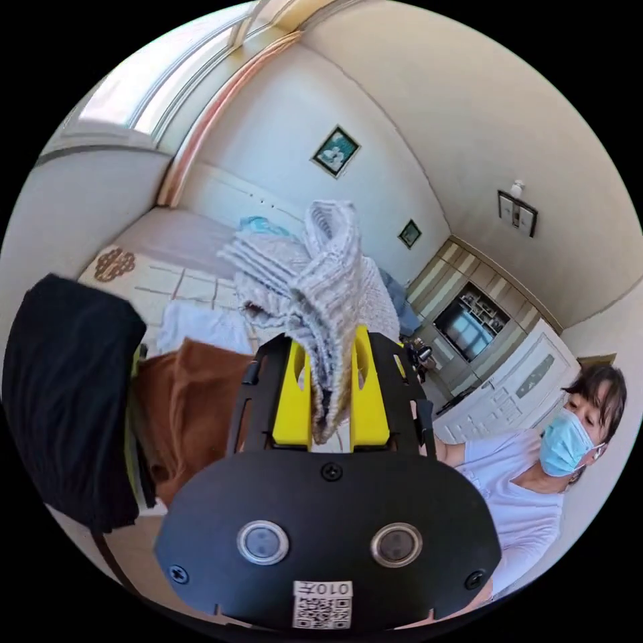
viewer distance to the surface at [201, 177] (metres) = 1.38
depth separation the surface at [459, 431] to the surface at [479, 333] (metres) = 1.40
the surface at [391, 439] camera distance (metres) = 0.06
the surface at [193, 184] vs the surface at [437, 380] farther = surface at [437, 380]
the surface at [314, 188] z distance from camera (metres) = 2.09
